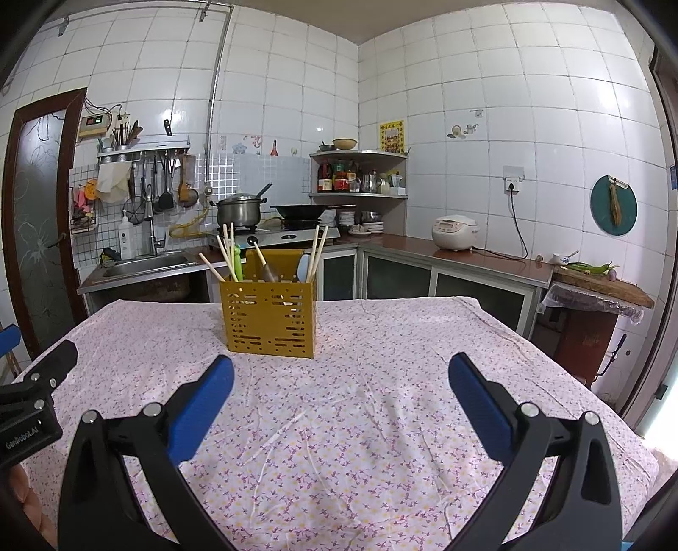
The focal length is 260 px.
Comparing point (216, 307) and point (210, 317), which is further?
point (216, 307)

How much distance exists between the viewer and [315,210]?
1.54m

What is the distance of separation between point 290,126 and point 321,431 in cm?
199.7

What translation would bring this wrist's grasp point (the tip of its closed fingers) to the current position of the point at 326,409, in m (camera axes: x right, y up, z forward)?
(-0.018, -0.131, 0.175)

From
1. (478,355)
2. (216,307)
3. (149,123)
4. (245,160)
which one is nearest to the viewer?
(478,355)

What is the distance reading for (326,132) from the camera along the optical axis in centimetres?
193.9

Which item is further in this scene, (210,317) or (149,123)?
(149,123)

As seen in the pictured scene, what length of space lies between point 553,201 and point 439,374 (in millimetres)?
1466

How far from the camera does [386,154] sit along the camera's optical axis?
5.801ft

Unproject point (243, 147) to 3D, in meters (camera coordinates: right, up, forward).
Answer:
(-0.657, 0.893, 1.532)

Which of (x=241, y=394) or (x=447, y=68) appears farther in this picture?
(x=447, y=68)

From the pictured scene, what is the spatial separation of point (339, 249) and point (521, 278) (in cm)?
99.4

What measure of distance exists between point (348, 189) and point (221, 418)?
5.995 ft

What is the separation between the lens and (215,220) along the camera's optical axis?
1.54m

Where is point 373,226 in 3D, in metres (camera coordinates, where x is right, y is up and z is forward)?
(0.267, 0.412, 2.035)

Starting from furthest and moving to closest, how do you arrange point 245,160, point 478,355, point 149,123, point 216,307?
point 245,160, point 149,123, point 216,307, point 478,355

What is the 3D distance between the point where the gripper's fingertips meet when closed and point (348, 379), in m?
0.26

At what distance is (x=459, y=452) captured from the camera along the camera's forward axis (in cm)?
22.1

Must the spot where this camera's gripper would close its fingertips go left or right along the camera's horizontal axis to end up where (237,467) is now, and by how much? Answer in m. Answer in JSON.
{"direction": "left", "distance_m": 0.107}

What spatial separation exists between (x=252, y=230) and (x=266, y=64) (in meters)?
1.37

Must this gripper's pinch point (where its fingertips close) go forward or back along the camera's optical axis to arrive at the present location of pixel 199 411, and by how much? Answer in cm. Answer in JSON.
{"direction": "back", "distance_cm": 5.6}

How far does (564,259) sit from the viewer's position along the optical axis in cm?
107.4

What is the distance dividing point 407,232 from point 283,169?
1065 mm

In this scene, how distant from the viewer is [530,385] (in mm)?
308

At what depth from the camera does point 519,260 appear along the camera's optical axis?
1.25 meters

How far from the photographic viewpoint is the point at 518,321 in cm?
92.7

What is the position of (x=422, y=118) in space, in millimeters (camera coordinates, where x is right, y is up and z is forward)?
(634, 1221, 1658)
